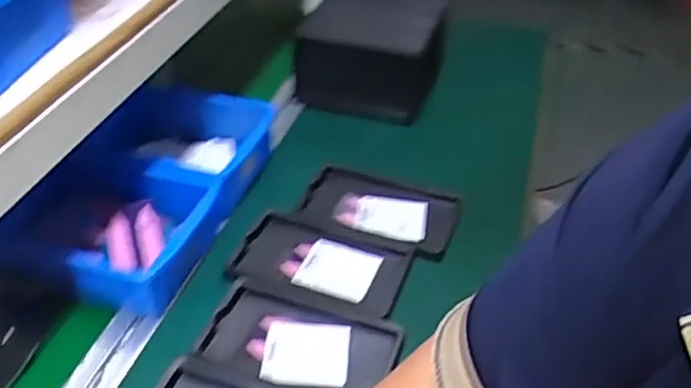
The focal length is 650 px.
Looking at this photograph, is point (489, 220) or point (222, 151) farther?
point (489, 220)

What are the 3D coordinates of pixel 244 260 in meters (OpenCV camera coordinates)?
(-0.098, 0.065, 0.632)

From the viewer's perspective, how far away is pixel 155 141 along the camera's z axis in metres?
0.75

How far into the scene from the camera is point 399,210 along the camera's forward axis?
0.68m

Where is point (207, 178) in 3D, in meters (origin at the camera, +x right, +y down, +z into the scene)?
(-0.132, -0.015, 0.624)

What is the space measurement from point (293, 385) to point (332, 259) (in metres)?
0.15

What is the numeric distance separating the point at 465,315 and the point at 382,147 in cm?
76.3

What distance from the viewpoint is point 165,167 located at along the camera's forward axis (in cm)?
63.5

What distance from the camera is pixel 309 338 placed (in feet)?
1.82

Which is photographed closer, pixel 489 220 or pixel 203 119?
pixel 203 119

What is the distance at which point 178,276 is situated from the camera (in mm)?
577

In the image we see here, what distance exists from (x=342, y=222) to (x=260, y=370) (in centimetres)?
19.1

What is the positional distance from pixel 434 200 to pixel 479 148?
0.49 m

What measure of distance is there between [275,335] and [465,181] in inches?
27.57

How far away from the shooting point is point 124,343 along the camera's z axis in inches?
21.85

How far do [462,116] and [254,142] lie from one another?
47.8cm

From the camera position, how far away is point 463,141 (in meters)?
1.11

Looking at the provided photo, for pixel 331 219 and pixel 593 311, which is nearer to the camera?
pixel 593 311

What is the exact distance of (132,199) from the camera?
0.63 metres

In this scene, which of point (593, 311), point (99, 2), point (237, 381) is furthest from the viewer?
point (99, 2)

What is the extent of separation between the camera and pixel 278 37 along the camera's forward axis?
3.564ft

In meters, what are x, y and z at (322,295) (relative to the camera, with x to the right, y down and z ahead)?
(-0.021, 0.093, 0.594)

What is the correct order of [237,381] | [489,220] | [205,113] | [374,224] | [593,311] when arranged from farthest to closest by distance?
[489,220]
[205,113]
[374,224]
[237,381]
[593,311]
